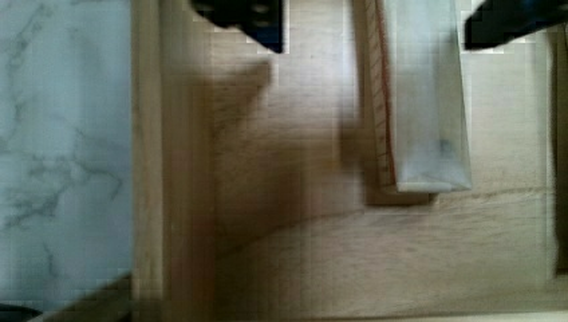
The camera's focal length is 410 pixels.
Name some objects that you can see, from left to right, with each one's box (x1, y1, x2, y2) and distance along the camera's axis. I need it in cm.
- wooden drawer: [133, 0, 568, 321]; 19.7 cm
- white rectangular box: [366, 0, 472, 193]; 17.1 cm

